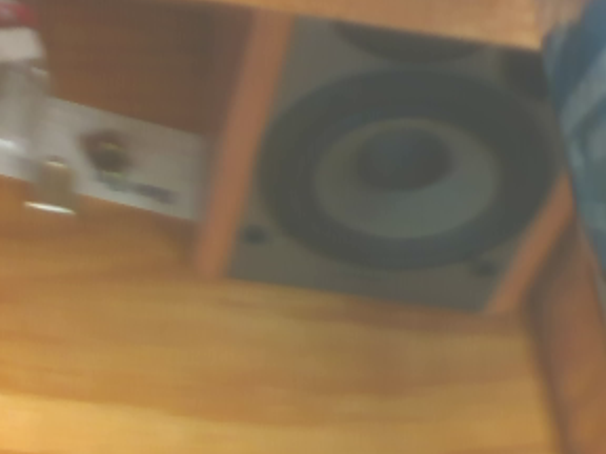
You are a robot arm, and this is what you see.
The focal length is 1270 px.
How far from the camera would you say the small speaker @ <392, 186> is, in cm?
45.4
